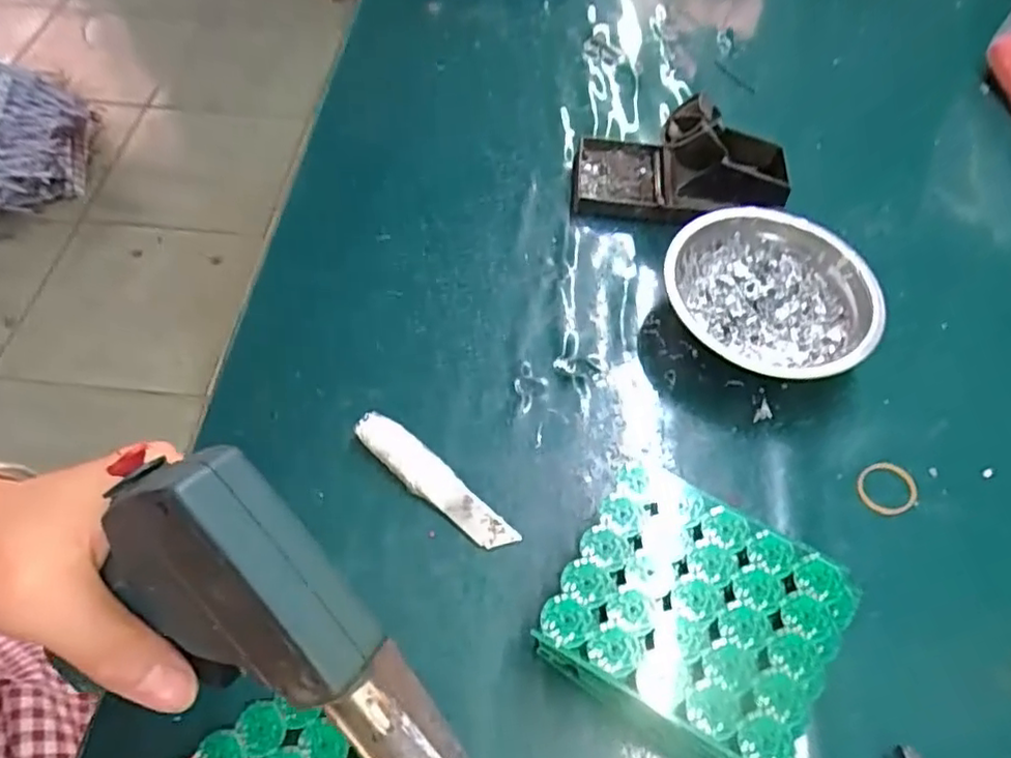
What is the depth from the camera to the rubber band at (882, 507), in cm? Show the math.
Edge pixels: (855, 489), (918, 489)
Real size across the line of sight ≈ 3.5 cm
Size in pixels = 918 − 855 = 63 px
Focal length ≈ 660 px
Depth = focal length × real size ÷ size in pixels = 660 × 3.5 ÷ 63 = 36.7 cm
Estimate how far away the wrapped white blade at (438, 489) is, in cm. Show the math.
Edge pixels: (362, 415), (504, 545)
Real size across the line of sight ≈ 10.4 cm
Size in pixels = √((504 − 362)² + (545 − 415)²) = 193 px
Depth = focal length × real size ÷ size in pixels = 660 × 10.4 ÷ 193 = 35.6 cm
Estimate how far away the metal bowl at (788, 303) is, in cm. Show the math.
Edge pixels: (666, 293), (883, 293)
Real size across the line of sight ≈ 13.7 cm
Size in pixels = 883 − 666 = 217 px
Depth = focal length × real size ÷ size in pixels = 660 × 13.7 ÷ 217 = 41.7 cm
